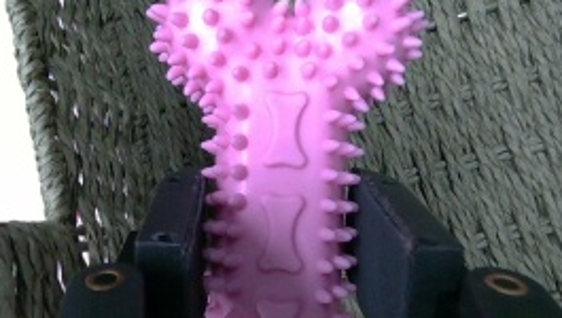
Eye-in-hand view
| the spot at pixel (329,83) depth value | 7.9 cm |
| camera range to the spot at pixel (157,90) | 17.9 cm |
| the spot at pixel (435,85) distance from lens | 16.9 cm |
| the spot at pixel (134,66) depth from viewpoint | 18.1 cm |
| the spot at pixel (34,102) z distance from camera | 11.2 cm |
